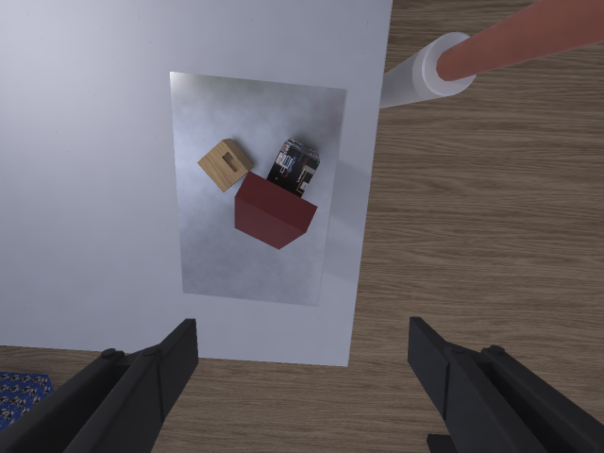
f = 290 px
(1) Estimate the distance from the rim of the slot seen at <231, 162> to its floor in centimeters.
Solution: 0.9 centimeters
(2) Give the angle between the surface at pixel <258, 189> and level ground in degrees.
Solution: 34 deg
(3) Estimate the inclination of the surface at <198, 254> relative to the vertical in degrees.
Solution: 90 deg
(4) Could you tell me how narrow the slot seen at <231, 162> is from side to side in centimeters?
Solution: 1.5 centimeters
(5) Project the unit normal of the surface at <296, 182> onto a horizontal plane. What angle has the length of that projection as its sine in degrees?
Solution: 0 deg
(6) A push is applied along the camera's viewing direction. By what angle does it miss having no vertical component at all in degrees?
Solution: 70 deg
